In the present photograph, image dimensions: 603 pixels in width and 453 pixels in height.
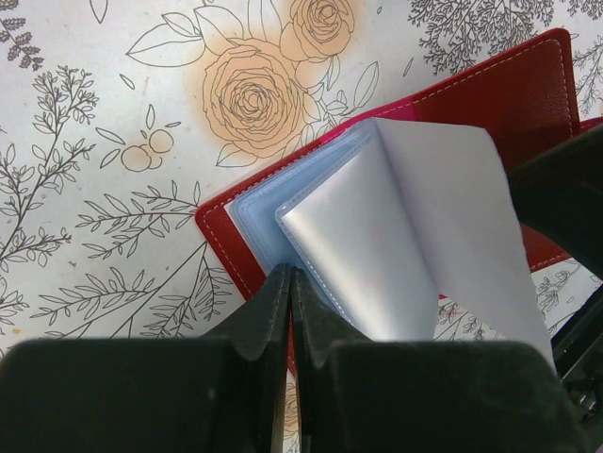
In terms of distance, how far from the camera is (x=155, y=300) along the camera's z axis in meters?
0.142

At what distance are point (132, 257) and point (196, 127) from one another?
0.053m

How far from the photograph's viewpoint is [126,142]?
0.127 metres

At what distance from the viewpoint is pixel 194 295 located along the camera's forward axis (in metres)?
0.148

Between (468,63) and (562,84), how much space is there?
4.3cm

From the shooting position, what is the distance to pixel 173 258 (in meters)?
0.141

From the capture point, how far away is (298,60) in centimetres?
14.2

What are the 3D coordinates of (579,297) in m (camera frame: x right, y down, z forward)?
(0.191, 0.046, 0.244)

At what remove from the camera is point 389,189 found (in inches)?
6.18

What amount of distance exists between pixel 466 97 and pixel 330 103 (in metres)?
0.053

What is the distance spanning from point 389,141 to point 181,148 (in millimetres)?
81

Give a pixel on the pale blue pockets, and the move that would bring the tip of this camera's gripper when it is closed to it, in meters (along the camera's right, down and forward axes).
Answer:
(254, 212), offset (-0.014, -0.025, -0.005)

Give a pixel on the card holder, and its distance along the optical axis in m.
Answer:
(513, 94), 0.142 m

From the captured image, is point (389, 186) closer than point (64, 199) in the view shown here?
No

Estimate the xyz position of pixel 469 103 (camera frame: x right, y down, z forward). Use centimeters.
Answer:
(6.9, -4.9, 14.4)

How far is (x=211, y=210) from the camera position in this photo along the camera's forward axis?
14.1cm

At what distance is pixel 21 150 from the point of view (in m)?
0.116

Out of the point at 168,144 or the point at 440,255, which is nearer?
the point at 168,144
